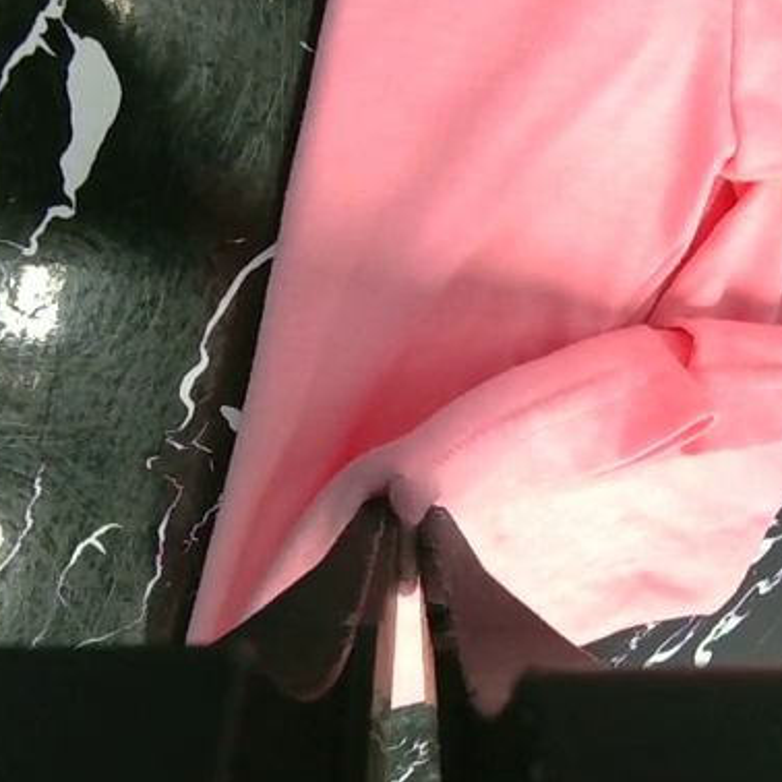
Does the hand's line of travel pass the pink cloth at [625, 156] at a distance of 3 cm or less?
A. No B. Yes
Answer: A
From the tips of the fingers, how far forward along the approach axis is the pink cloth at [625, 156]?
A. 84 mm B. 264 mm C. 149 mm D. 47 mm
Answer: A
